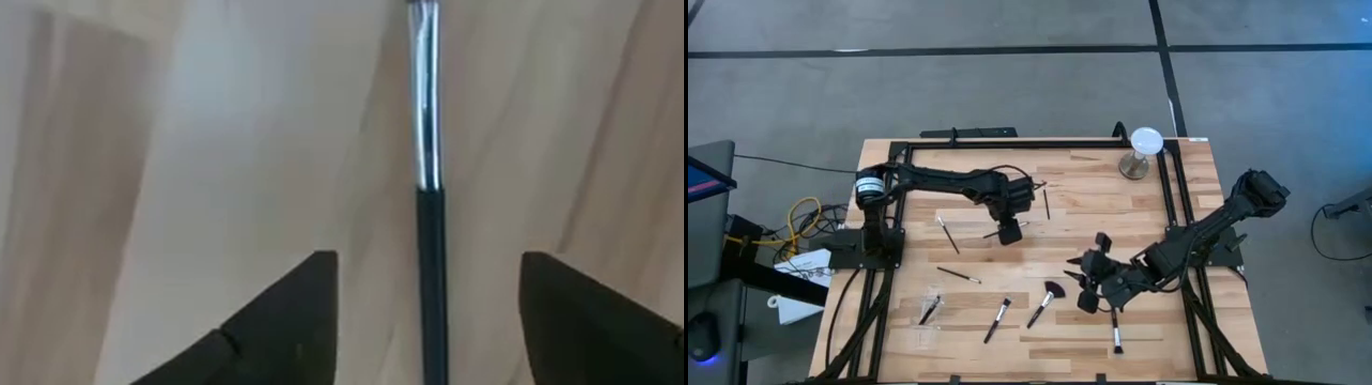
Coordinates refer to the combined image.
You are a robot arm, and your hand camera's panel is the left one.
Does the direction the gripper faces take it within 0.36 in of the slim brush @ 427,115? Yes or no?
No.
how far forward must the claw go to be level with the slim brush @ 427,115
3.6 cm.
